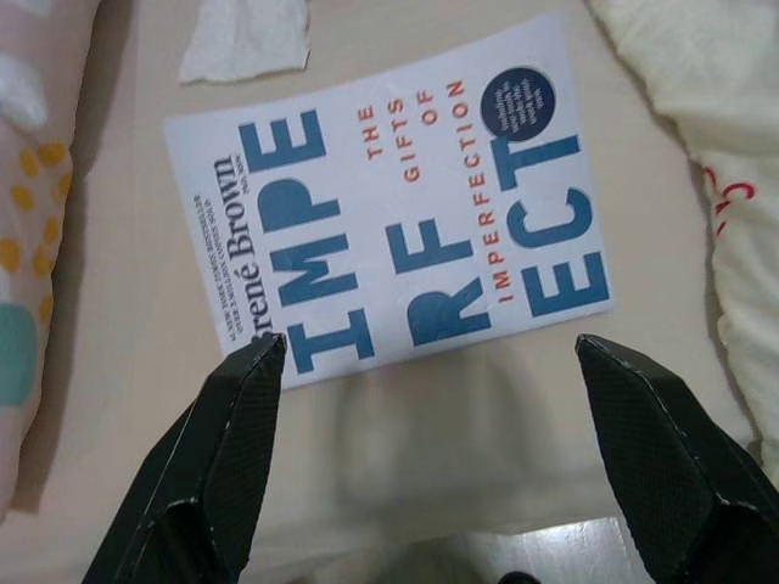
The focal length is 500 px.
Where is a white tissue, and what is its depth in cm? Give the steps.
Location: (245, 39)
Edge pixels: (191, 41), (307, 41)
Apparent span = 307 - 191 = 116 px
Actual span ≈ 8.0 cm
Distance = focal length * actual span / apparent span = 500 * 8.0 / 116 = 34.5 cm
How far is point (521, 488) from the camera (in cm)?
25.2
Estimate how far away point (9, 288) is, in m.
0.246
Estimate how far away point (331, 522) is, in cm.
25.2
